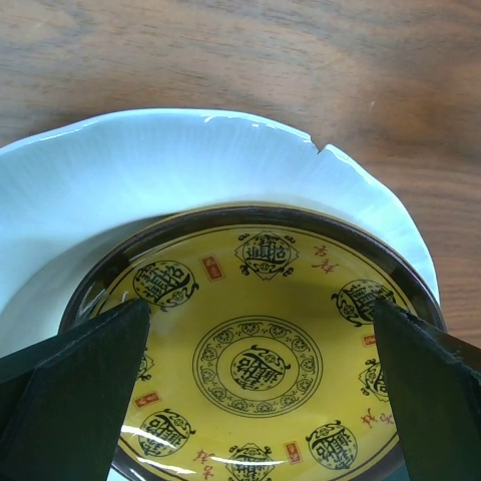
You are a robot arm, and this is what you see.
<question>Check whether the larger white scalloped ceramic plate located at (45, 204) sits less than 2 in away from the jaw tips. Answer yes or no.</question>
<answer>no</answer>
